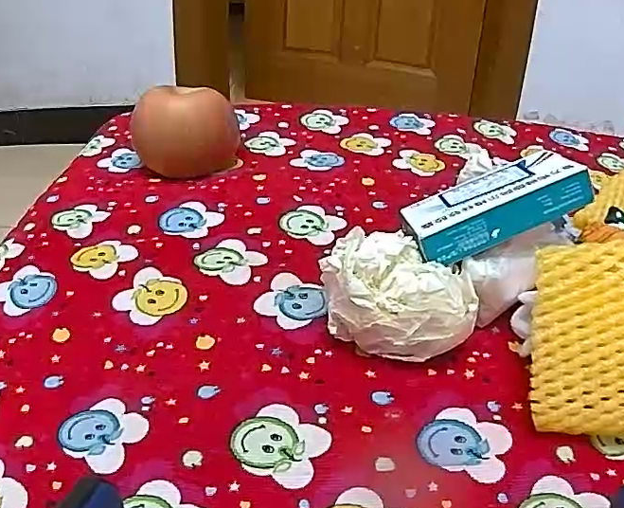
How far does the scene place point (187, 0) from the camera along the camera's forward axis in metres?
1.477

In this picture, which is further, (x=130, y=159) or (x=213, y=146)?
(x=130, y=159)

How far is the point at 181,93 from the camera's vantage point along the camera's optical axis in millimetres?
384

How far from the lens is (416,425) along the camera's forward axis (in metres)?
0.225

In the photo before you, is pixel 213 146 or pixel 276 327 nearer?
pixel 276 327

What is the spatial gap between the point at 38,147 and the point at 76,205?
1637 mm

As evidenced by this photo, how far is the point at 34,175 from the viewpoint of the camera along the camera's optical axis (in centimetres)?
161.2

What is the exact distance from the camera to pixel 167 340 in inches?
10.32

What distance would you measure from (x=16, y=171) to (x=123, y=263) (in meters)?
1.588

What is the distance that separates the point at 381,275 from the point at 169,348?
0.333 feet

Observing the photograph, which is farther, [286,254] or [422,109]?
[422,109]

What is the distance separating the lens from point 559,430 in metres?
0.208

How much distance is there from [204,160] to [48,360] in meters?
0.185

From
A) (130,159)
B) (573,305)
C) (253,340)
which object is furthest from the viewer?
(130,159)

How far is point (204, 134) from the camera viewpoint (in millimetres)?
381

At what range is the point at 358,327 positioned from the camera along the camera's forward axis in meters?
0.244

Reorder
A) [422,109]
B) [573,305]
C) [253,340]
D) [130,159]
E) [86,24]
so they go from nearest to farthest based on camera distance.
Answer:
[573,305] < [253,340] < [130,159] < [86,24] < [422,109]

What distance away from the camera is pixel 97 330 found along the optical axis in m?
0.266

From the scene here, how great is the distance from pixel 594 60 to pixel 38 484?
1639 millimetres

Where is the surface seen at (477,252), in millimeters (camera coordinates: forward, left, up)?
(262, -76, 1)

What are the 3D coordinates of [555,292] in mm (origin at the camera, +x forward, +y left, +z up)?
(226, -100, -15)

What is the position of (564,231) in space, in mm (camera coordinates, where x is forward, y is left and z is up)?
(318, -147, 15)

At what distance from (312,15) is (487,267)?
1.708 metres
